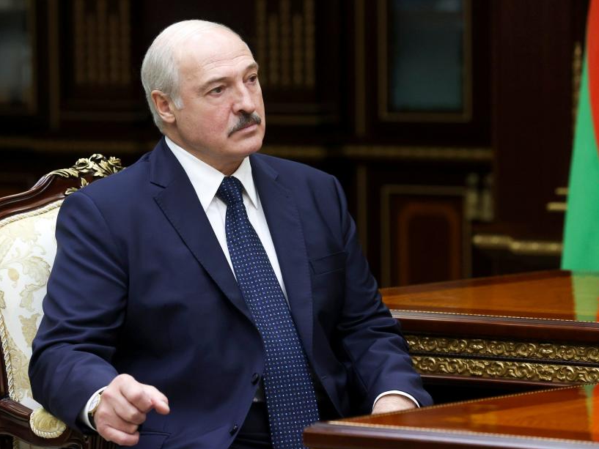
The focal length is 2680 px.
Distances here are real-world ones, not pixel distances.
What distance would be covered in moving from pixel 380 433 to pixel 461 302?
2000 millimetres

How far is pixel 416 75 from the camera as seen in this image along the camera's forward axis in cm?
1193

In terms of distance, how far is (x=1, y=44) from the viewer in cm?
1347

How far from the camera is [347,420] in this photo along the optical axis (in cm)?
361

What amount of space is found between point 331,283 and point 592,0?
2829 mm

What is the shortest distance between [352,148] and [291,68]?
19.5 inches

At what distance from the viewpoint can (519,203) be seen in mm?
8880

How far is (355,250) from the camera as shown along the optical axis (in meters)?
4.91

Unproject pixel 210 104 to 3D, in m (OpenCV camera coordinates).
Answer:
(-0.15, -0.21, 4.61)

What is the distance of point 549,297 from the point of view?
18.0 ft

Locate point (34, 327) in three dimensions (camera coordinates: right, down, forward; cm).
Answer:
(-49, 19, 495)

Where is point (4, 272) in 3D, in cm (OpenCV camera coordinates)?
(-54, 9, 492)

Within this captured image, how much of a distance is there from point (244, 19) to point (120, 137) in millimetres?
899

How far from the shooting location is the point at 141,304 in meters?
4.46

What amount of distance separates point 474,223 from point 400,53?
3.18 feet

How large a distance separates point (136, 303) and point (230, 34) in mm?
527

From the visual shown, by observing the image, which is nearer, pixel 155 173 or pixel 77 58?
pixel 155 173

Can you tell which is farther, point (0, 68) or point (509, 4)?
point (0, 68)

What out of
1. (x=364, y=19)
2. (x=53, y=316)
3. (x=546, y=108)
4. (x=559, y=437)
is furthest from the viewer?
(x=364, y=19)

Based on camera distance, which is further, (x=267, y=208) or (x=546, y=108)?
(x=546, y=108)

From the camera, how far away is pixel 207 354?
4464mm

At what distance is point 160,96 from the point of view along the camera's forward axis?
4.72 m

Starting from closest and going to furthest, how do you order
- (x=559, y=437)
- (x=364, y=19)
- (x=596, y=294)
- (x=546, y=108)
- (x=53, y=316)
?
1. (x=559, y=437)
2. (x=53, y=316)
3. (x=596, y=294)
4. (x=546, y=108)
5. (x=364, y=19)
